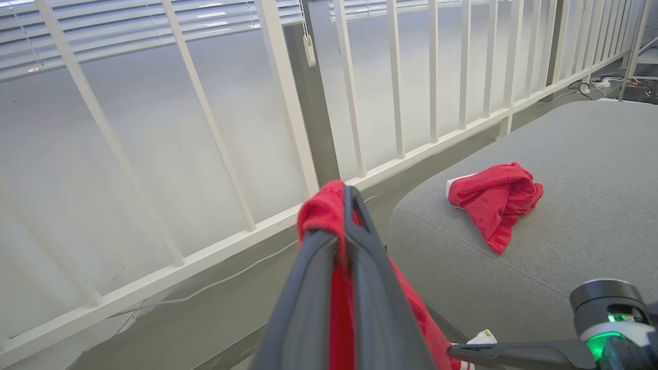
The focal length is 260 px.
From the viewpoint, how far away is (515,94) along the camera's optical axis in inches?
55.83

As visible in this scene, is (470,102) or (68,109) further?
(470,102)

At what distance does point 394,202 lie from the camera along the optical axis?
1.090 meters

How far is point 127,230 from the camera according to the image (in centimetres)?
81.0

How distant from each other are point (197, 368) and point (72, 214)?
55.0 cm

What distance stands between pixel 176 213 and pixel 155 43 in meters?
0.526

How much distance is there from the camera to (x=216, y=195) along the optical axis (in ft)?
3.043

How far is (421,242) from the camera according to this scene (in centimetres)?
57.8

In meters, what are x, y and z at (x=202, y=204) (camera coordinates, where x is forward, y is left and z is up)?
(0.912, 0.440, -0.069)

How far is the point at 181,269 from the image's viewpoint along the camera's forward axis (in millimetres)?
675

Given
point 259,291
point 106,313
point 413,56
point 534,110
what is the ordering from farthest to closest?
point 534,110, point 413,56, point 259,291, point 106,313

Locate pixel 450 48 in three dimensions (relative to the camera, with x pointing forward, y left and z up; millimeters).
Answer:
(1098, -531, 598)

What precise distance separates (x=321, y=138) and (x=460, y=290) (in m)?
0.702

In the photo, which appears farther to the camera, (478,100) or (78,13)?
(478,100)

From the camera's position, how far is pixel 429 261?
0.564m

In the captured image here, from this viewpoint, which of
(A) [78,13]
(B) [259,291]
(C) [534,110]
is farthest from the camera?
(C) [534,110]

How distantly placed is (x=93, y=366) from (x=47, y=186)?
49.8 cm

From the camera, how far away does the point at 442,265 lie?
534mm

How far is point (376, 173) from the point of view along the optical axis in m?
0.951

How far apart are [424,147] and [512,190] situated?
638 mm

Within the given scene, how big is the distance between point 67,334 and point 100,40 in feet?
2.197

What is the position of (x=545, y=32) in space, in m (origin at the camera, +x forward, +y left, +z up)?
(1.396, -1.241, 0.876)

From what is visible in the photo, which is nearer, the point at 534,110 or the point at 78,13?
the point at 78,13
